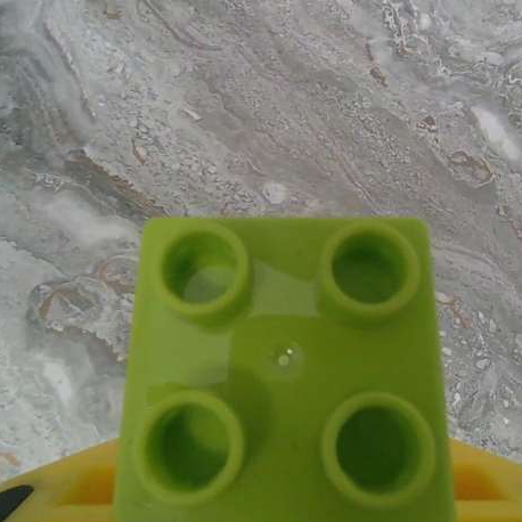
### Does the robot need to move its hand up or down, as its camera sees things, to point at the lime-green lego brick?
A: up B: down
A

